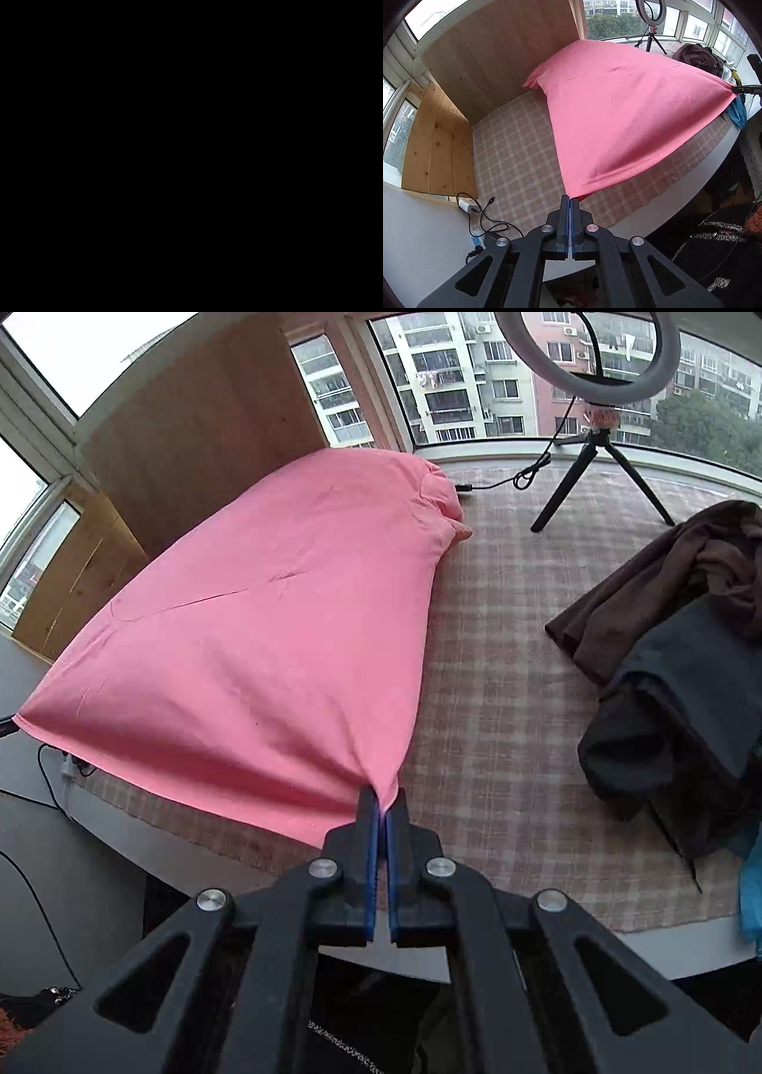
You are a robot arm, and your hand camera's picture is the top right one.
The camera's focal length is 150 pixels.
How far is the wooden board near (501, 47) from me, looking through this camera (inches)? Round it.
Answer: 13in from the camera.
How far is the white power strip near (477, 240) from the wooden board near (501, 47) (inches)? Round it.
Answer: 24in or so.
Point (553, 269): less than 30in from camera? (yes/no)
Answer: yes
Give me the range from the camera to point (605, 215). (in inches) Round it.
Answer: Point (605, 215) sits about 13in away.
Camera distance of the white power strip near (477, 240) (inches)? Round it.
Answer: 13in or so.
